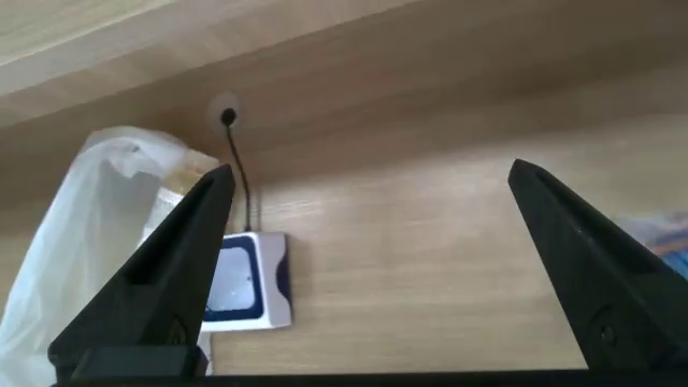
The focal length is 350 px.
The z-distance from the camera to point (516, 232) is 12.0 inches.
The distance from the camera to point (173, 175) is 16.2 inches.
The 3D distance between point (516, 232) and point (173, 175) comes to 14.6 inches.
